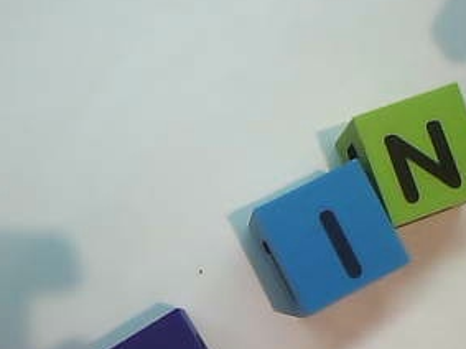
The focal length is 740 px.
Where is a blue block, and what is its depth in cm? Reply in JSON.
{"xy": [326, 232], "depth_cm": 31.3}
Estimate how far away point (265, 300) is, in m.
0.357
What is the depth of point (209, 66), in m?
0.369
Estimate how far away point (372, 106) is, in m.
0.374
